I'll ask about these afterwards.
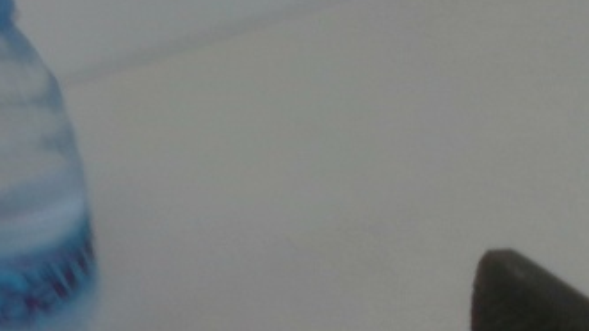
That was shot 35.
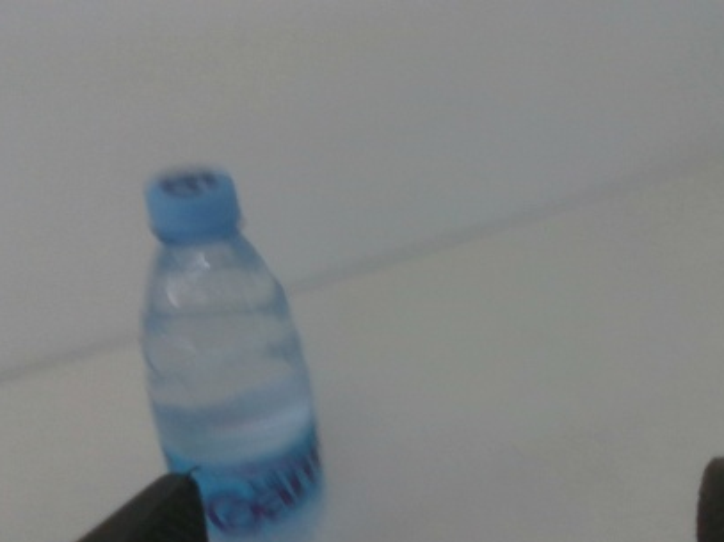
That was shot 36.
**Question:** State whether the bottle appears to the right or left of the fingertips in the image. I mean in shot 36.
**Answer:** left

